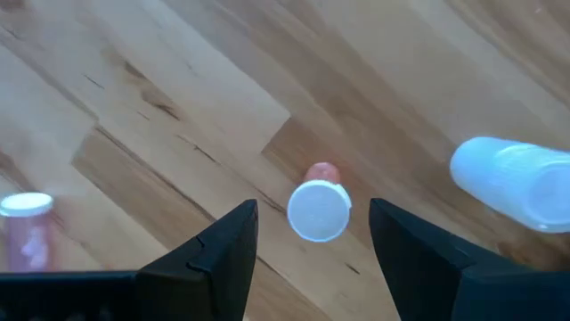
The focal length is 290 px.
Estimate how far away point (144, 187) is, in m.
0.203
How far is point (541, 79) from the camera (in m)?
0.158
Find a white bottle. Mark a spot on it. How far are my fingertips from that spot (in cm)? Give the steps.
Where the fingertips would meet: at (317, 209), depth ≈ 10.9 cm
White bottle: at (517, 182), depth ≈ 11.4 cm
Ahead = object depth - fingertip depth = 11.4 - 10.9 = 0.5 cm
Right of the fingertips ≈ 8.0 cm
Down from the fingertips ≈ -1.0 cm
Total distance = √(ahead² + right² + down²) = √(0.5² + 8.0² + (-1.0)²) = 8.1 cm
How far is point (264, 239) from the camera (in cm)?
19.7
